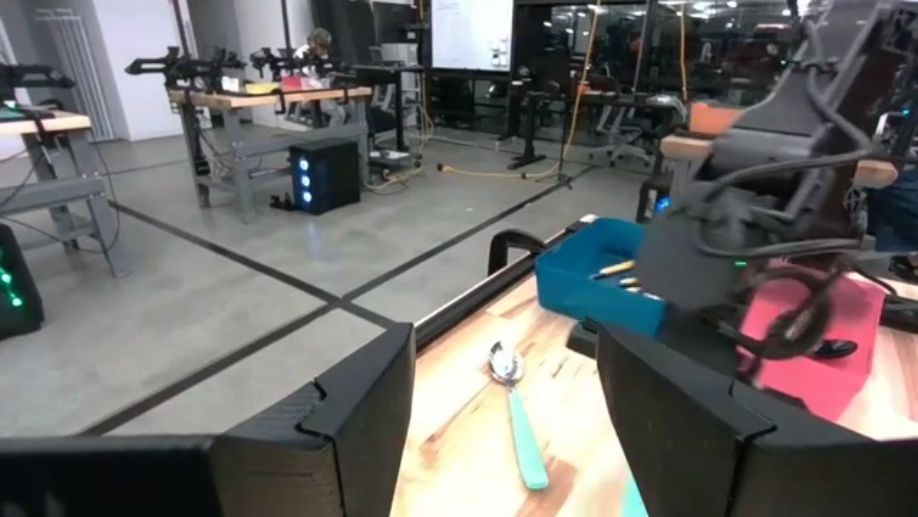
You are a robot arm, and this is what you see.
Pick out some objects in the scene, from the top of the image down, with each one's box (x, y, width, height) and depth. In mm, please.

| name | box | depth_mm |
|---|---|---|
| whiteboard | [432, 0, 82, 72] | 5010 |
| office chair | [590, 65, 66, 102] | 5001 |
| wooden workbench | [169, 86, 204, 23] | 2988 |
| wooden workbench | [0, 111, 90, 25] | 2087 |
| black computer tower | [290, 141, 71, 74] | 3392 |
| black computer tower | [0, 224, 44, 115] | 2000 |
| wooden workbench | [392, 279, 526, 238] | 402 |
| teal-handled spoon | [489, 342, 60, 148] | 507 |

